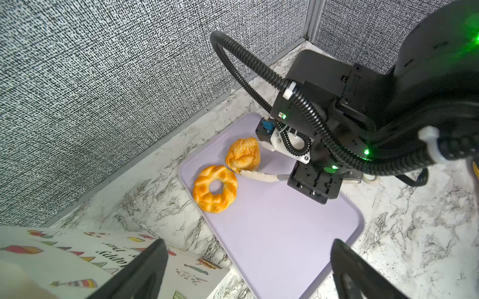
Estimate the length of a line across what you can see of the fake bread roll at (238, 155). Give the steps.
True size ≈ 8.0 cm
Edge pixels: (225, 157), (259, 153)
Apparent size = √((259 − 225)² + (157 − 153)²) = 34 px
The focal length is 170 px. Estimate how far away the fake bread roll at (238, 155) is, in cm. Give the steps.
Depth = focal length × true size ÷ apparent size = 170 × 8.0 ÷ 34 = 40.0 cm
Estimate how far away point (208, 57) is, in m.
0.445
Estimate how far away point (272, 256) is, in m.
0.341
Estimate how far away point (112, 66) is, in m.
0.323
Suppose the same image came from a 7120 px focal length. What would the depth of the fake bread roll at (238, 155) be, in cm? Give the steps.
Depth = focal length × true size ÷ apparent size = 7120 × 8.0 ÷ 34 = 1675.3 cm
